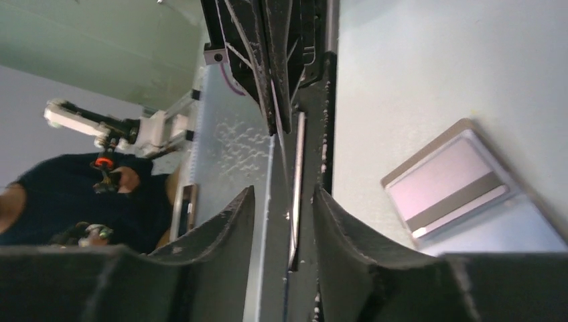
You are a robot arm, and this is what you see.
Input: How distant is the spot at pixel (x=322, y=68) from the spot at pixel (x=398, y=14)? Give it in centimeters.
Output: Roughly 12.4 cm.
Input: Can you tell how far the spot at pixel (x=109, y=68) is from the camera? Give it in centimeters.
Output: I'd estimate 181.8 cm.
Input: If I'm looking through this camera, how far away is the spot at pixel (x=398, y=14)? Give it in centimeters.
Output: It's about 34.4 cm away.
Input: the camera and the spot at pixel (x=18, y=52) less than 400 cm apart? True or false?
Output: True
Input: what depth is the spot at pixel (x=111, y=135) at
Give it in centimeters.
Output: About 89.7 cm.
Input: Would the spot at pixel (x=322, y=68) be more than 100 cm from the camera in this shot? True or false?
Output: False
